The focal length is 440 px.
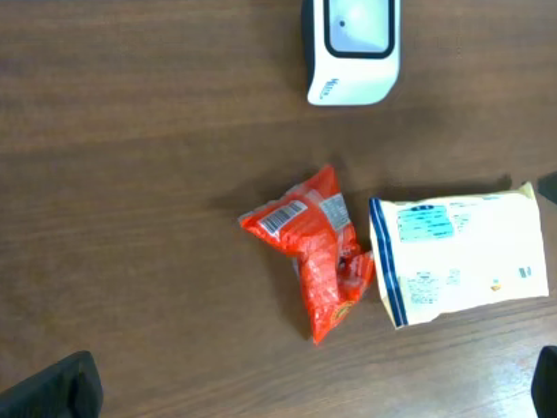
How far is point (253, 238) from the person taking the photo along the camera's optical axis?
0.449 metres

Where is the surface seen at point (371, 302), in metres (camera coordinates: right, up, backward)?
(0.098, -0.099, -0.458)

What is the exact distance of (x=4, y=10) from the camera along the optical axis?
1.464ft

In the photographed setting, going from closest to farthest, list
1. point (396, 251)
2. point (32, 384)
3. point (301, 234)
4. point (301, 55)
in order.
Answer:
1. point (32, 384)
2. point (301, 234)
3. point (396, 251)
4. point (301, 55)

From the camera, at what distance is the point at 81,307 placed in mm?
412

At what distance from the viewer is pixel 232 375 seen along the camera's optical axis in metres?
0.422

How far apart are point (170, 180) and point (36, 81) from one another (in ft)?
0.506

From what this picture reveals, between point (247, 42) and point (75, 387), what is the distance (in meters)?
0.448

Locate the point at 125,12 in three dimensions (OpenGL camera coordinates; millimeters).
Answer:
(-153, 199, -467)

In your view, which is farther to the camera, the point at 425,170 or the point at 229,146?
the point at 425,170

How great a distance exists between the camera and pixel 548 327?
0.490 meters

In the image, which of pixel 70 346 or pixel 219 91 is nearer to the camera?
pixel 70 346

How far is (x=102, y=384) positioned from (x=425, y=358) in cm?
31.7

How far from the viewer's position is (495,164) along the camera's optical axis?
515 mm

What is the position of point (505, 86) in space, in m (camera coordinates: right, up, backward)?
(0.289, 0.156, -0.537)

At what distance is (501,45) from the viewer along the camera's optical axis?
1.793 ft

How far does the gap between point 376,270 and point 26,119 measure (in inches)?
14.36

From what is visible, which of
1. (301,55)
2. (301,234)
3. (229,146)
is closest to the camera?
(301,234)

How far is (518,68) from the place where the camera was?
546mm

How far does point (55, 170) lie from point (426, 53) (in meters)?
0.425

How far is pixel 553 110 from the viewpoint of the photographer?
0.545m

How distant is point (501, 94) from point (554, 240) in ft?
0.635

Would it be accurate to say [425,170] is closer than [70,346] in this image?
No
